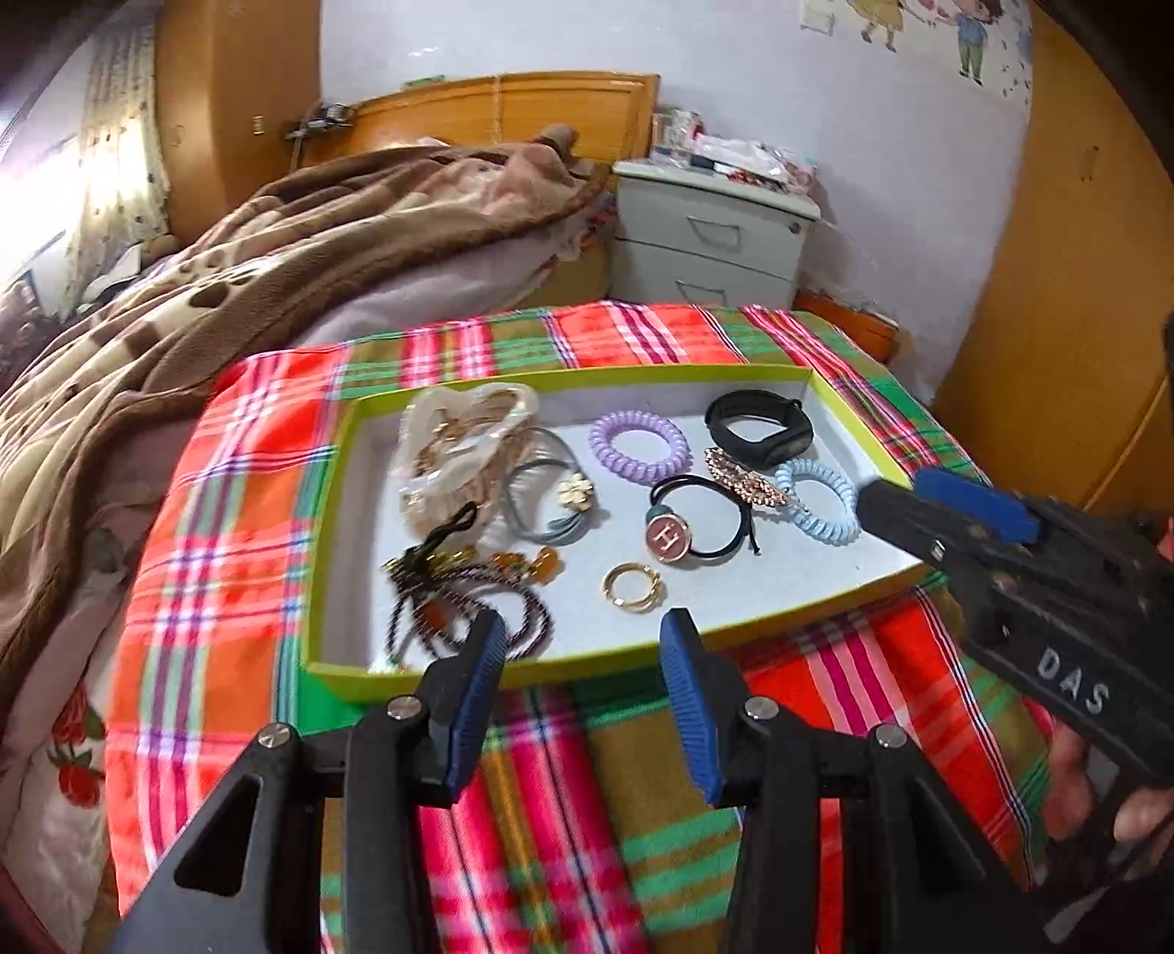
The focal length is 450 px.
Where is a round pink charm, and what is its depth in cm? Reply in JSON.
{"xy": [666, 534], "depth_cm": 18.8}
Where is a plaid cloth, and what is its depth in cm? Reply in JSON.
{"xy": [580, 839], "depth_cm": 11.9}
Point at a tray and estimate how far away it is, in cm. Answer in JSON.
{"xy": [800, 581], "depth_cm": 18.8}
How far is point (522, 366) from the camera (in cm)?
28.1
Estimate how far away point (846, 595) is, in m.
0.151
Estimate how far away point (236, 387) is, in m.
0.265
